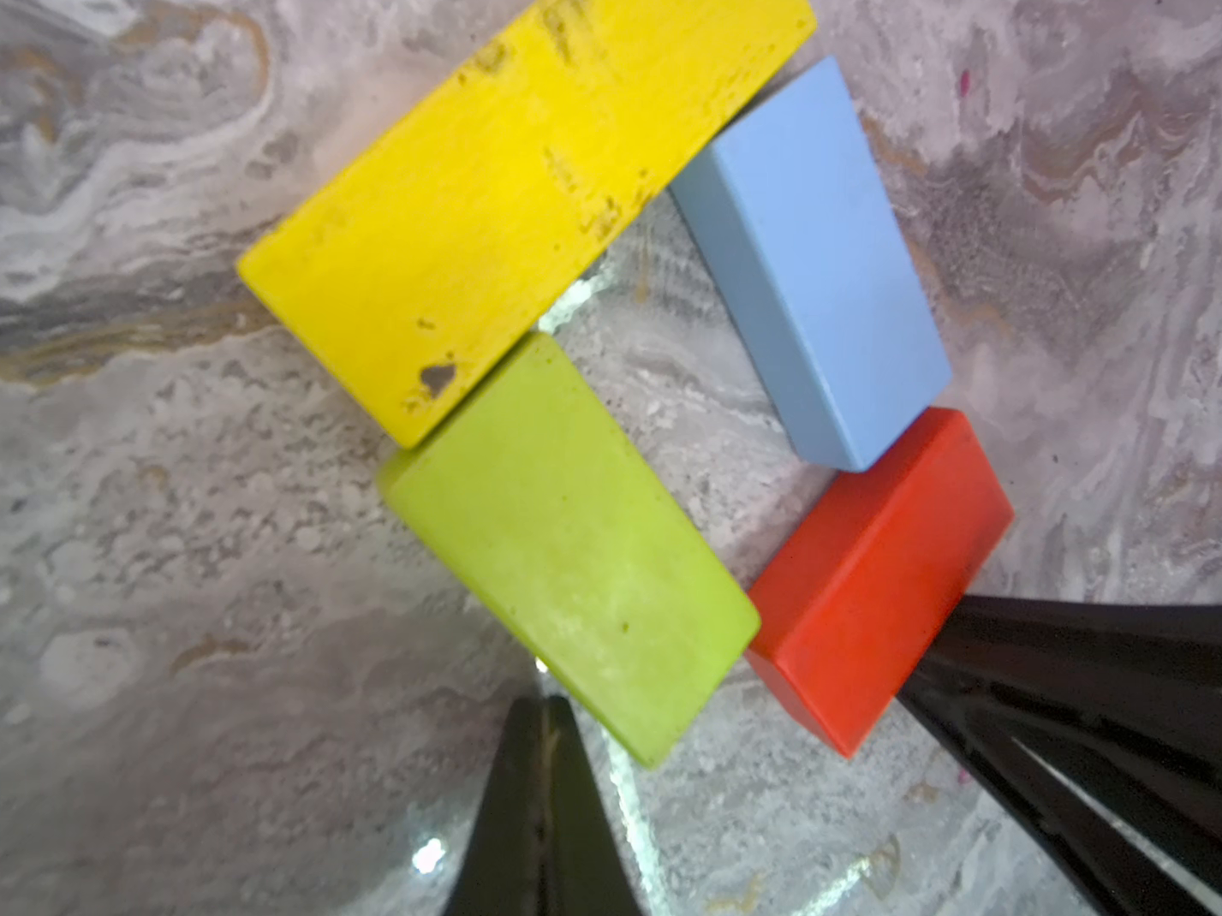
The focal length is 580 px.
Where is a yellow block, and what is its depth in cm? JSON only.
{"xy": [419, 264], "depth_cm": 7.1}
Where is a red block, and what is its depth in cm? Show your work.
Location: (869, 574)
Endpoints: (807, 515), (947, 616)
Apparent size = √((947 - 807)² + (616 - 515)²) = 173 px
True size ≈ 3.2 cm
Depth = focal length · true size / apparent size = 580 · 3.2 / 173 = 10.7 cm
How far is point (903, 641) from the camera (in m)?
0.11
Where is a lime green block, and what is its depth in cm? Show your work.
Location: (527, 489)
Endpoints: (508, 626), (662, 486)
Apparent size = √((662 - 508)² + (626 - 486)²) = 208 px
True size ≈ 2.9 cm
Depth = focal length · true size / apparent size = 580 · 2.9 / 208 = 8.1 cm
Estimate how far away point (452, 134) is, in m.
0.07
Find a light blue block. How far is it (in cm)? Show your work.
Location: (783, 200)
Endpoints: (747, 113), (900, 432)
Apparent size = √((900 - 747)² + (432 - 113)²) = 354 px
True size ≈ 5.9 cm
Depth = focal length · true size / apparent size = 580 · 5.9 / 354 = 9.7 cm
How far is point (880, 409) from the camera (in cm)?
10.2
